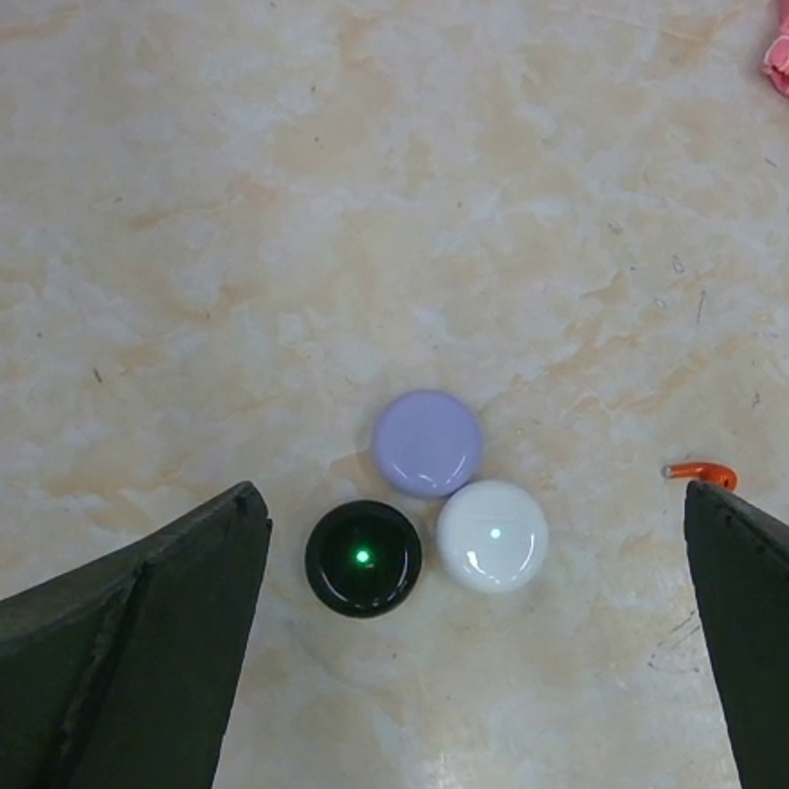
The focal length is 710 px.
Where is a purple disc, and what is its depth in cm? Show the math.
Pixel: (426, 436)
Edges: (373, 444), (481, 444)
Size in pixels = 481 - 373 = 108 px
Physical size ≈ 4.7 cm
Depth = focal length × physical size / size in pixels = 710 × 4.7 / 108 = 30.9 cm
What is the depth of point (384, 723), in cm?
29.3
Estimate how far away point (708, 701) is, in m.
0.31
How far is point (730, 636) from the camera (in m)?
0.12
